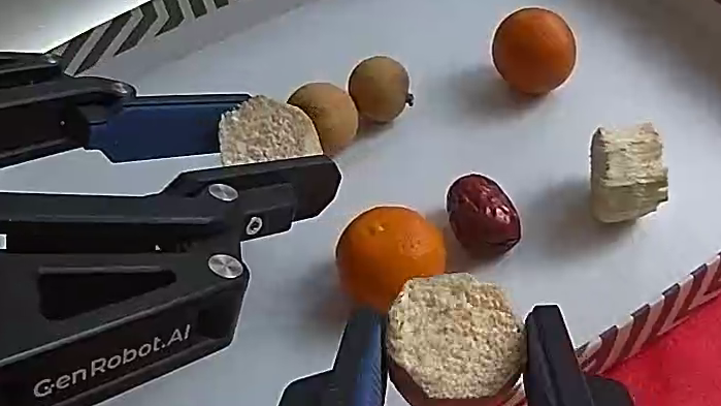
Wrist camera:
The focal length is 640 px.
How wide should I open the fingers to get around the wrinkled red date @ (486, 222), in mm?

20 mm.

The orange @ (388, 245) is how far from the wrinkled red date @ (486, 222), in mm?

33 mm.

Which has the larger distance to the camera, the beige chunk @ (451, 329) or the orange @ (388, 245)?

The orange.

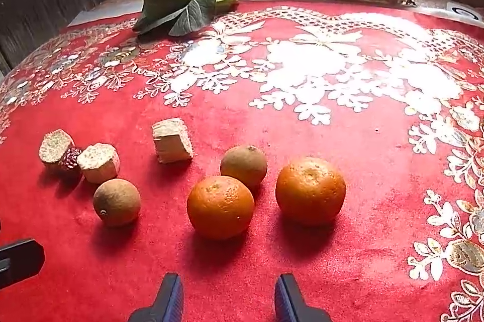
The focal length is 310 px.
How wide should I open the fingers to get around the orange @ (219, 203), in mm?

32 mm.

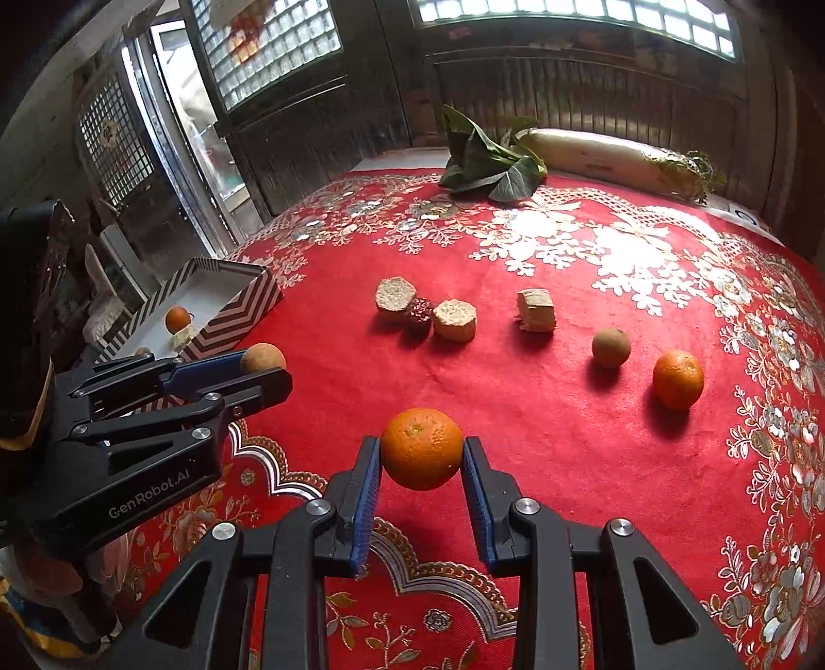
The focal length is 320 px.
How wide should I open the fingers to get around the small orange @ (422, 442), in mm?

30 mm.

